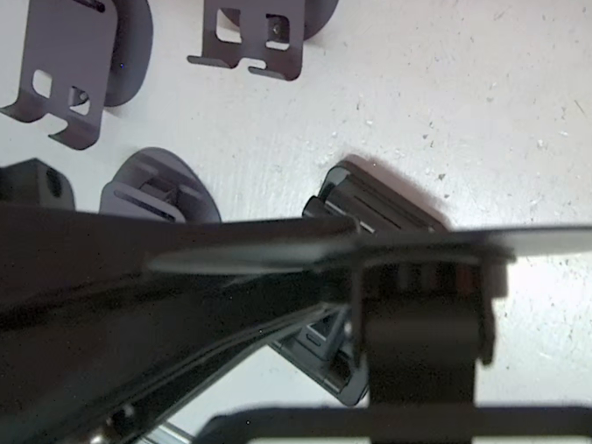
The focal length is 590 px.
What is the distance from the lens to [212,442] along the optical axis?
0.283ft

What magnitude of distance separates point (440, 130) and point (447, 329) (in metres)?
0.210

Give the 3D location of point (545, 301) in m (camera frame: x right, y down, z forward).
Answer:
(0.124, 0.037, 0.284)

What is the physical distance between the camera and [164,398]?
13.4 centimetres

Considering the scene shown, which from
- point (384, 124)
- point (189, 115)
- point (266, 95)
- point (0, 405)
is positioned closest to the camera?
point (0, 405)

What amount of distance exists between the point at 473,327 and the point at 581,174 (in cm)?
20.1

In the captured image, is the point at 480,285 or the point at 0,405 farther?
the point at 0,405

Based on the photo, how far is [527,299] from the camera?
288 mm

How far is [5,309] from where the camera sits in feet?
0.403

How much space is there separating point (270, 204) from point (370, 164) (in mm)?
69

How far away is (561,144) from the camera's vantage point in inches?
9.98

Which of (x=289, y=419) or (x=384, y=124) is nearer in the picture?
(x=289, y=419)

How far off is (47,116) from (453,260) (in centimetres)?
38.1

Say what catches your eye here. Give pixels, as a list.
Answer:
- base disc [571, 240]

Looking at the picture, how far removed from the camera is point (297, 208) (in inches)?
13.44

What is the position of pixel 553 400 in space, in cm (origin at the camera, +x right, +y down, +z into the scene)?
(13.2, 8.5, 29.7)

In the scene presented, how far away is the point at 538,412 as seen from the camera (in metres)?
0.082

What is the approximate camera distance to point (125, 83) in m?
0.375
